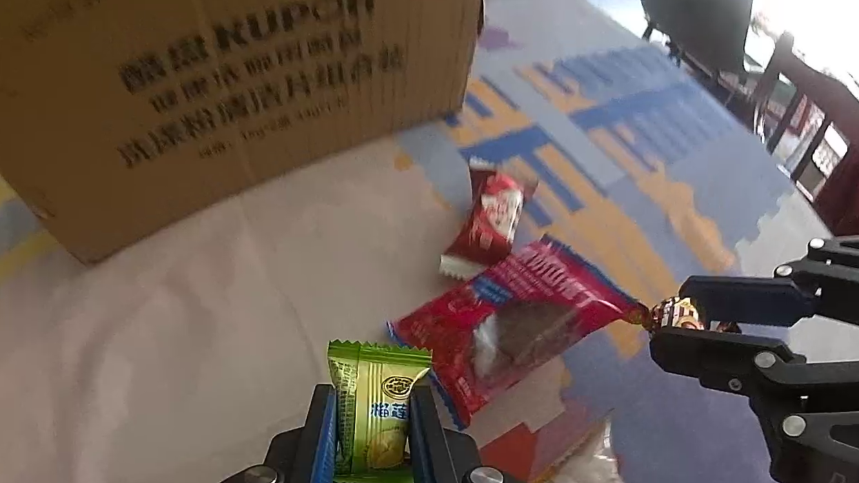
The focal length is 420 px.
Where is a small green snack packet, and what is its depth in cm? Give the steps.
Position in the image: (371, 377)
Endpoints: (378, 344), (387, 468)
Apparent size = sqrt((387 - 378)^2 + (468 - 344)^2) = 124 px
True size: about 3.7 cm
Distance from the camera = focal length * true size / apparent size = 420 * 3.7 / 124 = 12.5 cm
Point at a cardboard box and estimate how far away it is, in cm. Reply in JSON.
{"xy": [203, 38], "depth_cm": 12.4}
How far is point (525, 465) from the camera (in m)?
0.14
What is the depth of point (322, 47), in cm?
15.3
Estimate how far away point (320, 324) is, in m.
0.17
